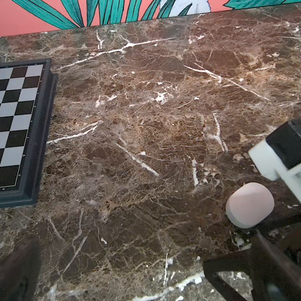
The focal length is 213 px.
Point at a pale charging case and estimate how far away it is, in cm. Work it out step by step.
Position in the image: (250, 204)
Endpoints: (230, 221), (268, 189)
Size in pixels = sqrt((268 - 230)^2 + (221 - 189)^2) = 50 px
Real size: about 6.2 cm
Depth = focal length * real size / size in pixels = 213 * 6.2 / 50 = 26.4 cm
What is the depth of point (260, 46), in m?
0.463
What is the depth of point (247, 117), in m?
0.365
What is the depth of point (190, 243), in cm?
26.6
